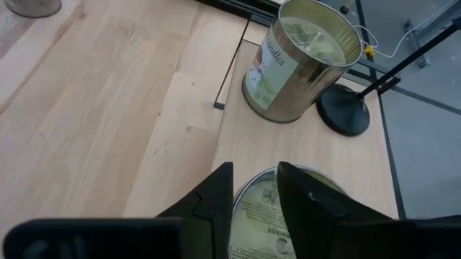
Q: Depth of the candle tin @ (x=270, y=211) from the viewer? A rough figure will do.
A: 0.20 m
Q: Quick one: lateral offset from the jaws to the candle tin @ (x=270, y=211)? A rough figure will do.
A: Right by 0.02 m
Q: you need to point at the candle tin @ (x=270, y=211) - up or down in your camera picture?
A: Down
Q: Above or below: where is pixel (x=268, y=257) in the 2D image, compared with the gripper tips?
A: Below
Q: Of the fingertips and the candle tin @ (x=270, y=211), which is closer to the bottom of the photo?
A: The candle tin @ (x=270, y=211)
